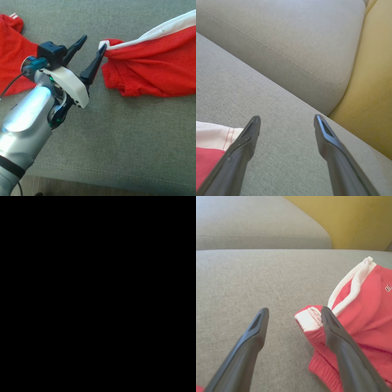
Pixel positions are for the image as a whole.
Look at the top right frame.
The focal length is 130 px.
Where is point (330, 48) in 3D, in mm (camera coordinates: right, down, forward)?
(106, -142, 407)

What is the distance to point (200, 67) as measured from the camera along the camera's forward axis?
0.235 m

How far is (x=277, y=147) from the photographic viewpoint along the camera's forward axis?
19.3 cm

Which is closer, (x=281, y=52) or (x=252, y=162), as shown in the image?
(x=252, y=162)

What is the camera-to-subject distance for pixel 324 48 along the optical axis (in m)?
0.401

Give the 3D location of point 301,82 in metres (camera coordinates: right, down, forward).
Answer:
(0.019, -0.046, 0.397)

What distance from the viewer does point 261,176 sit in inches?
6.23

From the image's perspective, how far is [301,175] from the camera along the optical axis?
7.07 inches

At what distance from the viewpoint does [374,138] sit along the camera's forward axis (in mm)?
361

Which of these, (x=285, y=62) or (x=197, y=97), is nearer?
(x=197, y=97)

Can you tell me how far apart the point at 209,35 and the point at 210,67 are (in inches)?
8.63

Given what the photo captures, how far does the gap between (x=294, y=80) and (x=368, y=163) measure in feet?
0.874

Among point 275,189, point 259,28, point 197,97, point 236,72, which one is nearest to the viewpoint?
point 275,189

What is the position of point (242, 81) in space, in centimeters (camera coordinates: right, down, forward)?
(-9.7, -3.0, 24.9)

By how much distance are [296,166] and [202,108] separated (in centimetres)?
16.0

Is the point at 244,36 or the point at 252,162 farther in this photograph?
the point at 244,36

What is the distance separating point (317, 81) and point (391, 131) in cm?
22.2

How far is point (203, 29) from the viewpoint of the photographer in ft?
1.283

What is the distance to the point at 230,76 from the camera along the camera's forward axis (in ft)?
0.812

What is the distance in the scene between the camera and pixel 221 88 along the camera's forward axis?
8.80 inches

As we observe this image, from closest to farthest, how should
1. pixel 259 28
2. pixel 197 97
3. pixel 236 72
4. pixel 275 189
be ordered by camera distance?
1. pixel 275 189
2. pixel 197 97
3. pixel 236 72
4. pixel 259 28

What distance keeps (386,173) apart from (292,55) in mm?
343

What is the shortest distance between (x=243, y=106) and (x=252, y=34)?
240mm
